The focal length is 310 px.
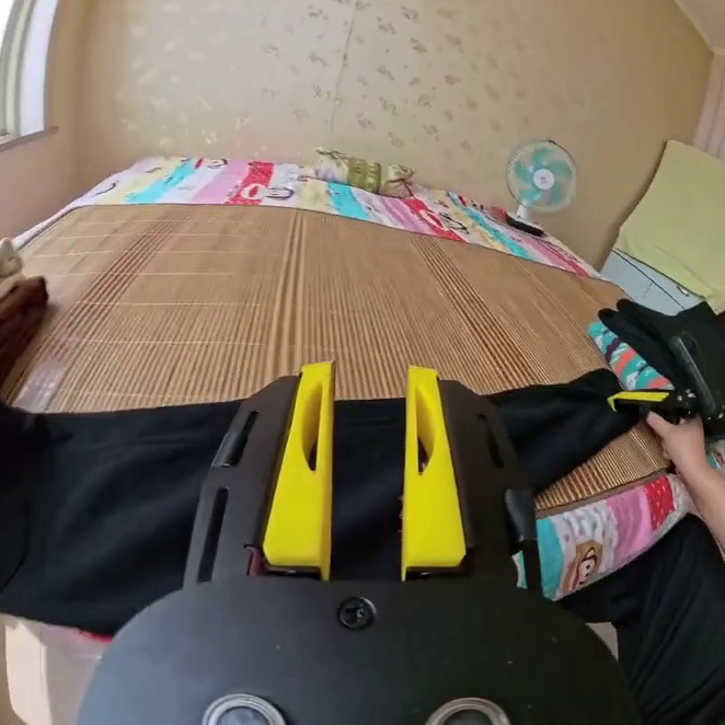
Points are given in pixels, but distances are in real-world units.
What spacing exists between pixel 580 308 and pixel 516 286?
8.54 inches

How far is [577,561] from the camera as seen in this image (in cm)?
21.4

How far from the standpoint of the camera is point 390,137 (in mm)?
1177

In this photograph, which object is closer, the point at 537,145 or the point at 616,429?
the point at 616,429

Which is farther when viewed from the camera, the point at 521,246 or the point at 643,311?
the point at 521,246

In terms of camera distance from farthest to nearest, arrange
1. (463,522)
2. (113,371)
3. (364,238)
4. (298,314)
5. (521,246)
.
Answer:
(521,246) > (364,238) > (298,314) > (113,371) > (463,522)

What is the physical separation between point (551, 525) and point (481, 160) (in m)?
1.585

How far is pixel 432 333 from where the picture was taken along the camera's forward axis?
43.4 centimetres

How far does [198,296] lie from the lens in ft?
1.275

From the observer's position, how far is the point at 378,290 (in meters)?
0.493

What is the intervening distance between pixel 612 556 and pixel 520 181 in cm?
144.5

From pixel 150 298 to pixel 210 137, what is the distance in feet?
4.005

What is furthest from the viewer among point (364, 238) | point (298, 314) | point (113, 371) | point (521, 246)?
point (521, 246)

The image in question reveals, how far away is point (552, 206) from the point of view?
1.140m

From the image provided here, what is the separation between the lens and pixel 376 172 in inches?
44.38

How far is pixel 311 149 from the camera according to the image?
3.883 ft

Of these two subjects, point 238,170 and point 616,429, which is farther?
point 238,170

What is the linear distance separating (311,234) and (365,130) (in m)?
0.936

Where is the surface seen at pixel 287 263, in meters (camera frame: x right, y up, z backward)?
(-0.128, 0.168, -0.501)

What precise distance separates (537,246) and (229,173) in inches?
47.84

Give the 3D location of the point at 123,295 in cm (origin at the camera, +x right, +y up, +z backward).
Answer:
(-34.3, 9.9, -36.0)

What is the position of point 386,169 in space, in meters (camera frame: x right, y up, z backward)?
(0.095, 0.820, -1.163)

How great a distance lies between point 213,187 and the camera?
819mm
